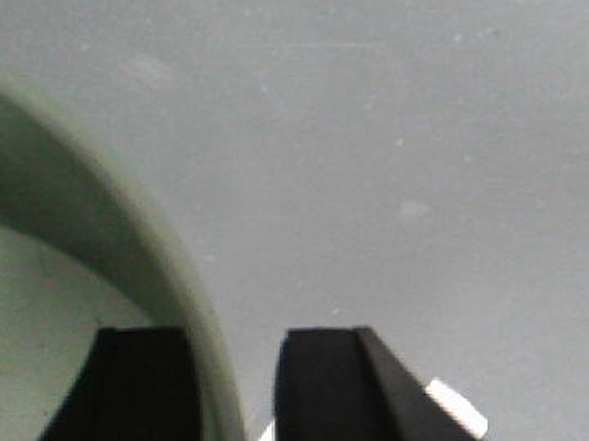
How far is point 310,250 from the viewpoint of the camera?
0.517 ft

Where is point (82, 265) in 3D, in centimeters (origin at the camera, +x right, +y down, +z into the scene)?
(-4.0, 0.9, 15.0)

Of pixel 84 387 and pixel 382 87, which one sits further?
pixel 382 87

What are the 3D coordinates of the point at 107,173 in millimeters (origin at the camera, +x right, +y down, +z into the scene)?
(-36, -9, 151)

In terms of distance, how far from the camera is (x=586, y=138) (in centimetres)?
15.4

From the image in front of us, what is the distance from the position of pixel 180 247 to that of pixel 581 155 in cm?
7.7

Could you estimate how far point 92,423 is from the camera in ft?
0.291

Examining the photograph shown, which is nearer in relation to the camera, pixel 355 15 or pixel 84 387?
pixel 84 387

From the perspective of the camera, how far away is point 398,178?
155mm

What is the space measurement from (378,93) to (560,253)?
45 mm

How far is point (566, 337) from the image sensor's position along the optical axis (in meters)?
0.160

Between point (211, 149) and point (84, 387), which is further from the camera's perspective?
point (211, 149)

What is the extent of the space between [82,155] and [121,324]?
33 millimetres

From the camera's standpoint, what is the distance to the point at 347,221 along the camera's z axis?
0.157m

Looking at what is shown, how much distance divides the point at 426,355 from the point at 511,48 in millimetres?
60

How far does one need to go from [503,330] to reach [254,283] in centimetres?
4.8

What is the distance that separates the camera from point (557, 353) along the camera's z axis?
160 millimetres

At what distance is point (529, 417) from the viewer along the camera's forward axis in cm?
16.2

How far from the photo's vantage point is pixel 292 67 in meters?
0.152

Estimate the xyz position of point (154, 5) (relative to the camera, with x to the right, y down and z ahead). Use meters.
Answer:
(-0.027, -0.041, 0.150)
